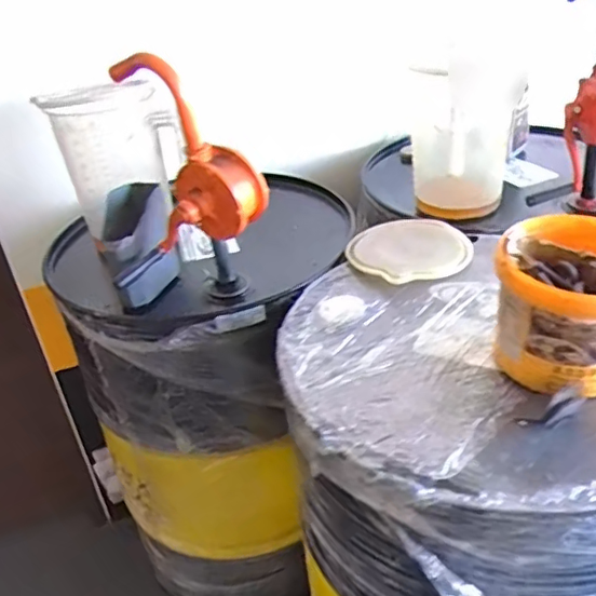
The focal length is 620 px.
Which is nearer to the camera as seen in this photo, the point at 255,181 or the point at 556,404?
the point at 556,404

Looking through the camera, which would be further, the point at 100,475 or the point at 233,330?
the point at 100,475

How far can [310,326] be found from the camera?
33.76 inches

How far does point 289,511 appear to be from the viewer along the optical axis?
1.139 m

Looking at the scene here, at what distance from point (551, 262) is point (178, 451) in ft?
2.127

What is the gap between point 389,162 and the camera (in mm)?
1354

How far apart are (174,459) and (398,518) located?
0.528 metres

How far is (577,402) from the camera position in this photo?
67.6 cm

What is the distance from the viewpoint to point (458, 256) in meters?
0.962

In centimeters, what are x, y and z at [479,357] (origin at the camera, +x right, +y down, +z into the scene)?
(23.1, 7.6, 78.4)

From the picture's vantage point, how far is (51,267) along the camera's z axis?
3.609 ft

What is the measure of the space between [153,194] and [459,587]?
0.658 m

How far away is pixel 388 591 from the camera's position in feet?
2.500

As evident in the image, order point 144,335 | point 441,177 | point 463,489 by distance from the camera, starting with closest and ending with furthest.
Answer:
point 463,489 → point 144,335 → point 441,177

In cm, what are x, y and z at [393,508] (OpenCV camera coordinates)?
(10.1, 22.2, 65.4)

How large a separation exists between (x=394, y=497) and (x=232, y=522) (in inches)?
24.24

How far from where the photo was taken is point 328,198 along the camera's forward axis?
1.200m

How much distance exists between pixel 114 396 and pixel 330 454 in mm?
471

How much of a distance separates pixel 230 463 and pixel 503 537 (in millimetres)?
560

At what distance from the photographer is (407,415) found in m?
0.711

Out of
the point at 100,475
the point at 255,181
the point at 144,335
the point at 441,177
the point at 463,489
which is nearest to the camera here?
the point at 463,489

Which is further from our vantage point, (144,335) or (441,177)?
(441,177)

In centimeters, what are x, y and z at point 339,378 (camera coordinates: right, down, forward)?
(5.1, 10.0, 76.5)
